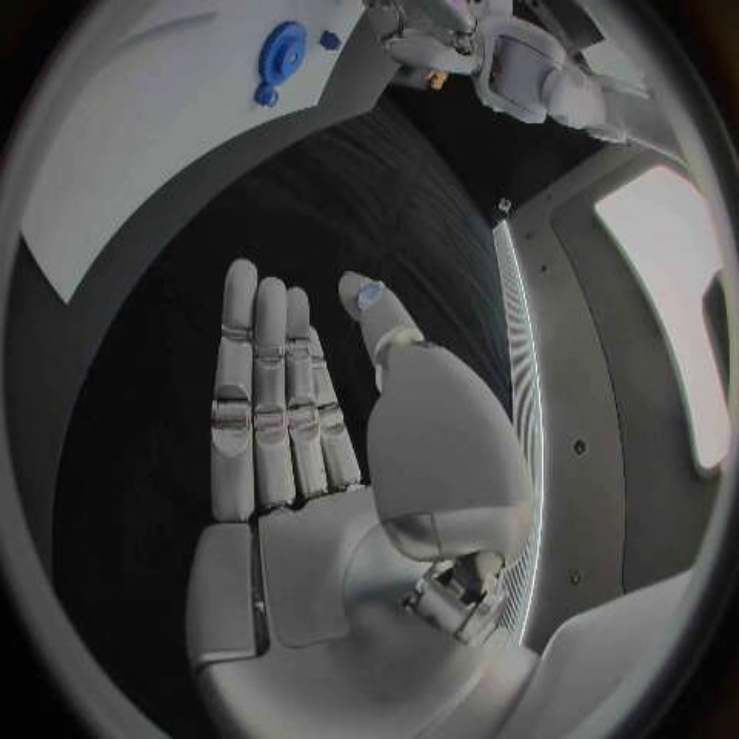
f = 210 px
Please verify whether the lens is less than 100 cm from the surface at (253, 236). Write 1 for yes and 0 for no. 1
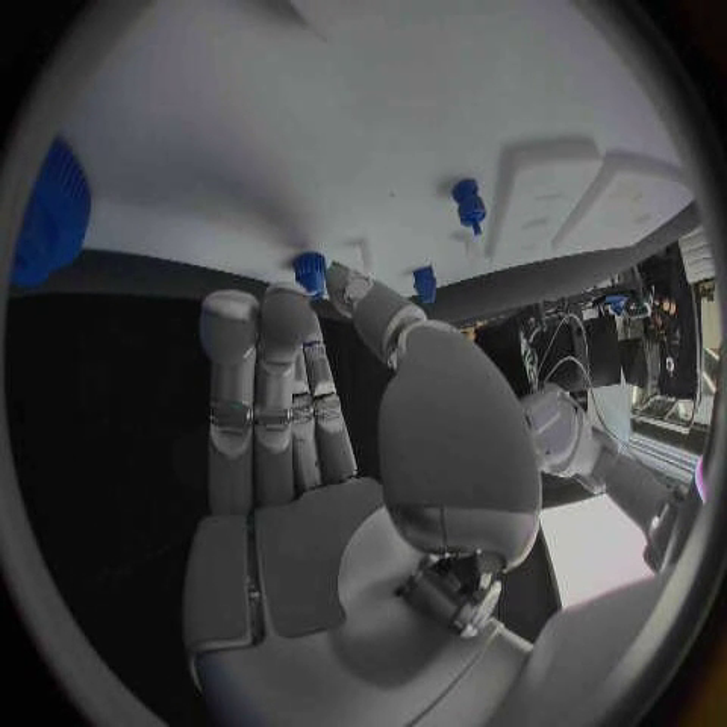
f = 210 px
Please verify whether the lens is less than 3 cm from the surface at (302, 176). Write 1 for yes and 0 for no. 0
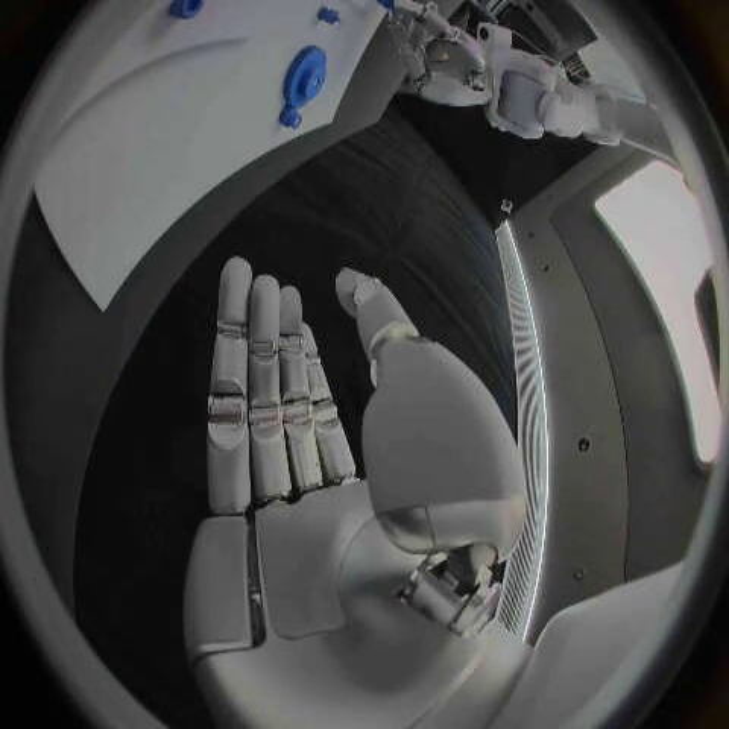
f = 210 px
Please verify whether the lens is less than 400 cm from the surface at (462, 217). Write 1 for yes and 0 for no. 1
